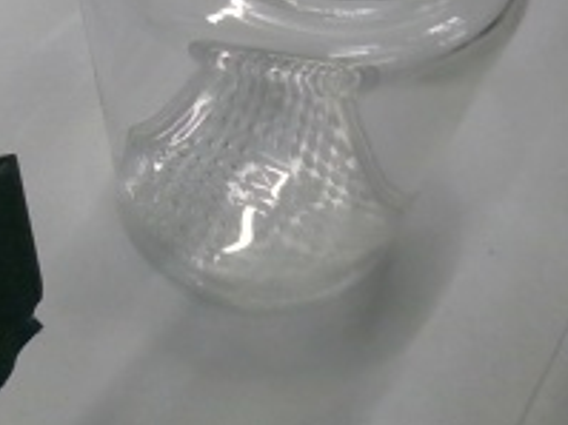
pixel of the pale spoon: Can't see any pale spoon.
